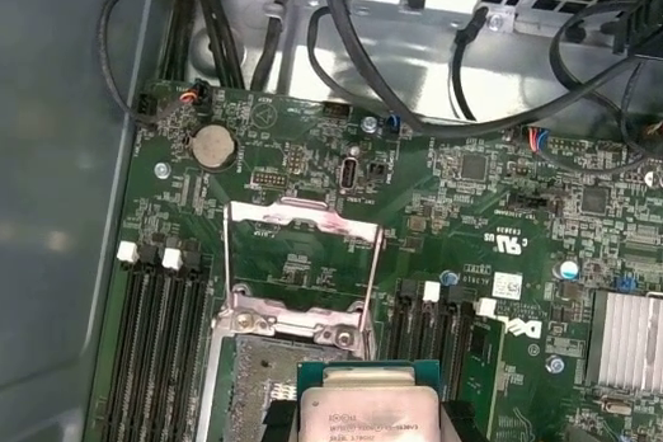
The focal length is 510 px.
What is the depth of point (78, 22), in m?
0.186
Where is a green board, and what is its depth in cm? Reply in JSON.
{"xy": [471, 208], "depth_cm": 23.7}
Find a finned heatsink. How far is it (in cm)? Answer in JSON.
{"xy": [645, 338], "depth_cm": 22.0}
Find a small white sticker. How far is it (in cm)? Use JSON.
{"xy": [508, 285], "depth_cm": 23.4}
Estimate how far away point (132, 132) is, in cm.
24.0
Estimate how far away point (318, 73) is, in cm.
23.3
